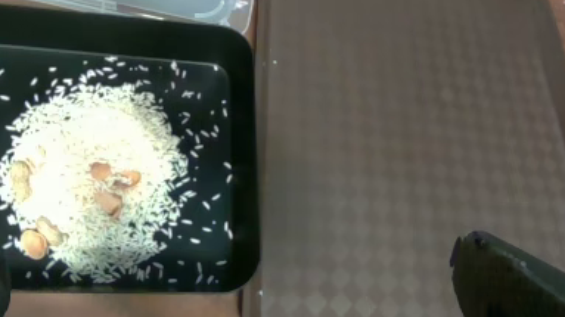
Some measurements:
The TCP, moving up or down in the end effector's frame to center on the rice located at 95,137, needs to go 105 mm down.
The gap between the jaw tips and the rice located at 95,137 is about 258 mm.
